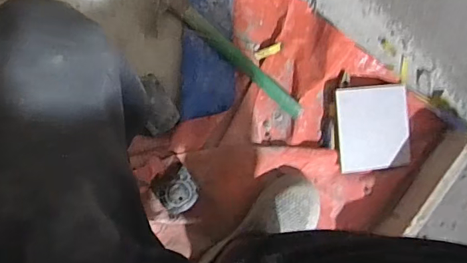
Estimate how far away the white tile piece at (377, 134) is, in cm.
85.5
